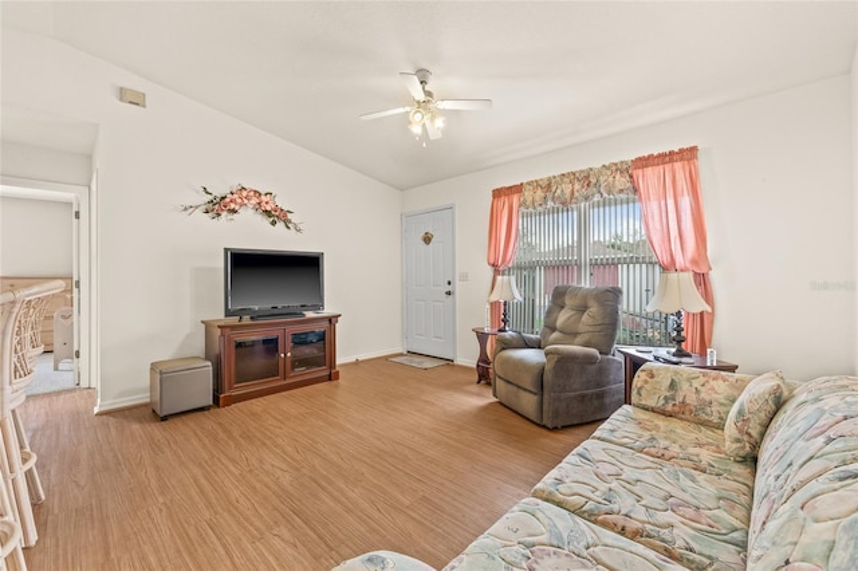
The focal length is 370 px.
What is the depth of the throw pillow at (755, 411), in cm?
142.5
